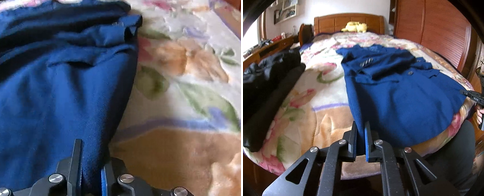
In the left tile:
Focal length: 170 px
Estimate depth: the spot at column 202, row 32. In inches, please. 18.1 inches
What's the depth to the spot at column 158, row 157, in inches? 5.5 inches
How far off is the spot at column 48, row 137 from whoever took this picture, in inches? 5.7 inches
